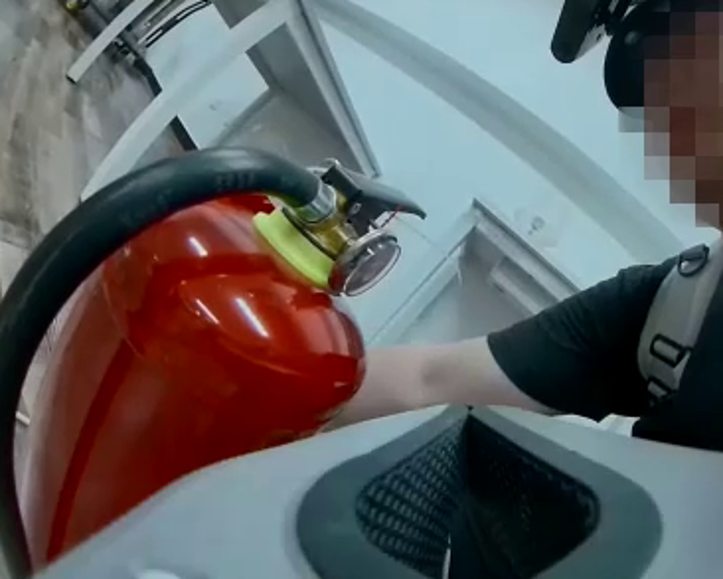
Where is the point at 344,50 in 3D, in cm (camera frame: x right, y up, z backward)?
(-21.1, 154.4, -167.9)

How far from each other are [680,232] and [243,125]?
98.38 inches

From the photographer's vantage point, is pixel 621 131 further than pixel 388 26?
No

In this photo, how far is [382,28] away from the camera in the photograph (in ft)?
5.09

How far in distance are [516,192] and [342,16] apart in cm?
184.7

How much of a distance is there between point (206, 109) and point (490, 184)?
1.99 metres

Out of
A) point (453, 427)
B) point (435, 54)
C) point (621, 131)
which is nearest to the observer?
point (453, 427)

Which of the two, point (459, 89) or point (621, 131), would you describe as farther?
point (459, 89)

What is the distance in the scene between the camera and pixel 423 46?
1.39m

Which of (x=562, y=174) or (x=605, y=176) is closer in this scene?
(x=605, y=176)

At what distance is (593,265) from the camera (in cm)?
109.6

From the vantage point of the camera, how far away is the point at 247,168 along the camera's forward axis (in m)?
0.09

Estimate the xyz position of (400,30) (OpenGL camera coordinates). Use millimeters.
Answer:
(121, 1540, -1436)

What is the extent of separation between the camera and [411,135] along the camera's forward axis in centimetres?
144.4

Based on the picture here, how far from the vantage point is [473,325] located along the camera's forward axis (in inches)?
47.96

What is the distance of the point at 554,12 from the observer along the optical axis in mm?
1165

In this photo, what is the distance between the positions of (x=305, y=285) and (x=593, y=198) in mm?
1582

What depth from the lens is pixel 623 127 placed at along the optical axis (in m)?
0.98

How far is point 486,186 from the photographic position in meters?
1.29

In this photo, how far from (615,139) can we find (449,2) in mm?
1385

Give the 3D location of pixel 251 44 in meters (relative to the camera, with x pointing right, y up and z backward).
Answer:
(-0.306, 0.569, -0.613)

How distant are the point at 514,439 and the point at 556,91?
174.2 centimetres

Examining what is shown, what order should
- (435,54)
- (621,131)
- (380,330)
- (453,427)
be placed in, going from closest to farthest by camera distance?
(453,427)
(380,330)
(621,131)
(435,54)
